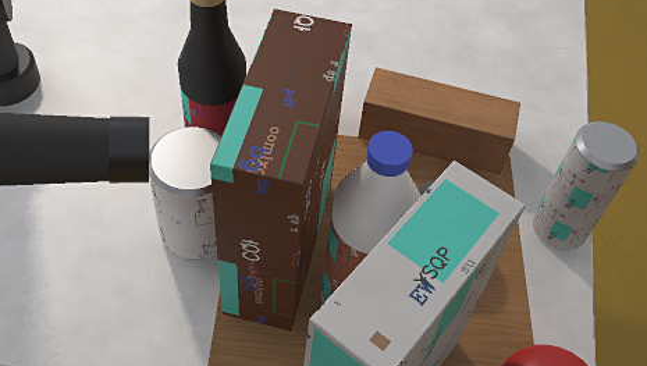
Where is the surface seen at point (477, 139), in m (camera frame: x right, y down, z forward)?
(0.153, -0.043, 0.735)

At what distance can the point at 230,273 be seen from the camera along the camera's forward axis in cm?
59.0

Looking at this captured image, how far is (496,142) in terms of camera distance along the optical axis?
0.731 metres

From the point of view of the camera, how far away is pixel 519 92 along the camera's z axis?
2.756 feet

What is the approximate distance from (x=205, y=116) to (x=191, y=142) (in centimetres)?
4.1

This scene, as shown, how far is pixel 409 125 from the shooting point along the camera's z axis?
74.7 cm

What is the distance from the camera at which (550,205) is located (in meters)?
0.687

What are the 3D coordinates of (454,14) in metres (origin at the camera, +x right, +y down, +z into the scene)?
(0.162, -0.209, 0.912)

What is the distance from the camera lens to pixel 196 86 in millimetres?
628

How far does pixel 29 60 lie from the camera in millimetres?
771

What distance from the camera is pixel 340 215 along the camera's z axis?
544mm
